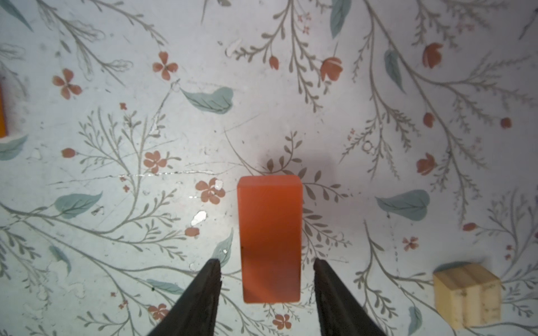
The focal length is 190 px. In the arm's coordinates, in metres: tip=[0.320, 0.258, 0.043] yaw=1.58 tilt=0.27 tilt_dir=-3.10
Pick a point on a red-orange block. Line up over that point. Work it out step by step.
Red-orange block: at (269, 238)
Going straight down, the gripper lands at: (265, 271)
Gap right in the picture ≈ 0.002 m
Gap up in the picture ≈ 0.018 m
Picture right, in the arm's axes = (cos(yaw), sin(yaw)) = (cos(1.58), sin(1.58)) = (-0.009, 1.000)
Picture up, in the arm's axes = (-sin(yaw), cos(yaw)) = (-1.000, -0.009)
Move = gap right × picture right + gap up × picture up = 0.002 × (-0.009, 1.000) + 0.018 × (-1.000, -0.009) = (-0.018, 0.002) m
Goal = tip + move = (0.320, 0.258) + (-0.018, 0.002) = (0.302, 0.260) m
Length of the move = √((-0.018)² + 0.002²) = 0.018 m
Lined up to begin with (within 0.02 m)? 0.018 < 0.02, so yes
